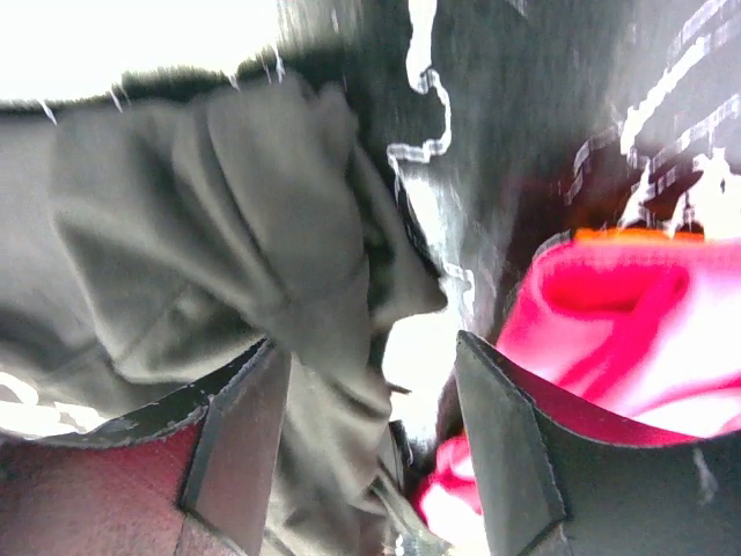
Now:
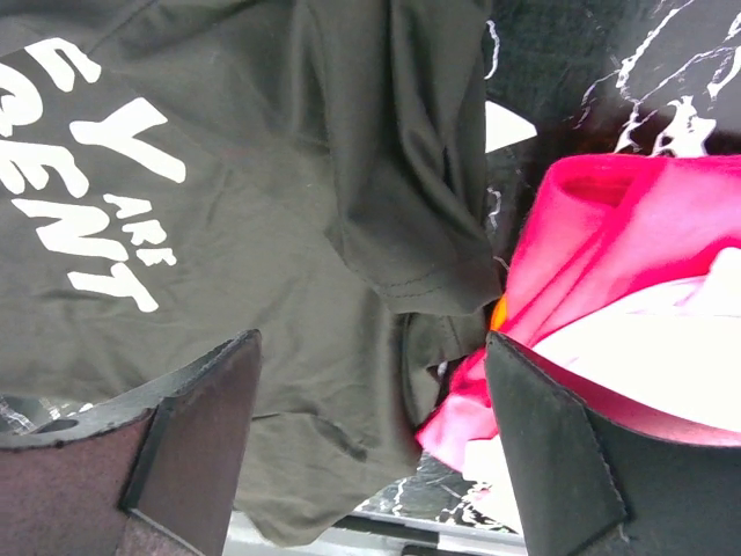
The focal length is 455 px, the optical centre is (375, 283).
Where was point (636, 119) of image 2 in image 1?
[649, 180]
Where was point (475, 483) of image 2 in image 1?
hidden
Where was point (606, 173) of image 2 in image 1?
[609, 267]
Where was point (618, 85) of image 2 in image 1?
[622, 142]
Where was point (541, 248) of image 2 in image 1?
[528, 358]
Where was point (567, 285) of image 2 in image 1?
hidden
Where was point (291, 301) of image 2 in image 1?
hidden
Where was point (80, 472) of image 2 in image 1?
on the gripper
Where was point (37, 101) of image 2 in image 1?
out of view
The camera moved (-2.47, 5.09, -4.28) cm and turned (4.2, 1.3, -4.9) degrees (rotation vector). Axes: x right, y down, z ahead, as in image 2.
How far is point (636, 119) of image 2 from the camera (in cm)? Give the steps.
Match in image 1: (649, 180)
Lens distortion: small
Corrected for the turn = (649, 180) rotated by (-4.2, -1.3, 4.9) degrees = (638, 238)
Disparity in y = 238 - 119 = 119 px
Pixels from centre = 238 - 283 = -45 px
Depth = (focal length * move down - pixels from centre * move ahead) / disparity = (455 * 5.09 - (-45) * (-4.28)) / 119 = (2315.95 - 192.6) / 119 = 2123.35 / 119 = 17.8 cm
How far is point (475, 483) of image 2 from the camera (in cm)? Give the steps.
Match in image 1: hidden, so can't triangulate
Depth ≈ 35.4 cm
